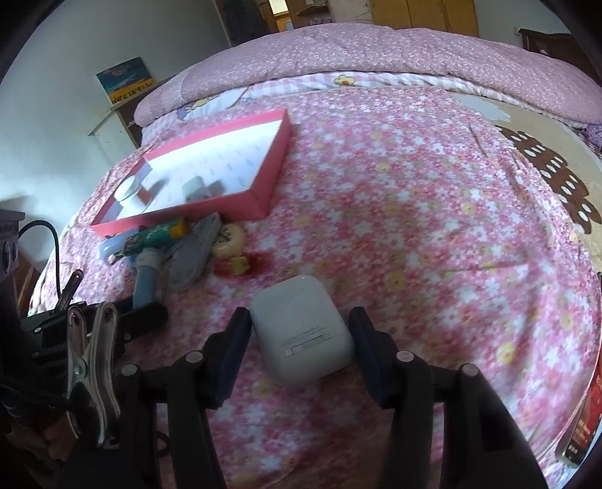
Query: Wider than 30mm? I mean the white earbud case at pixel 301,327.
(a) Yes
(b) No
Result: a
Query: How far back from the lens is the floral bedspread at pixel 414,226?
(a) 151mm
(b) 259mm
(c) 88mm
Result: a
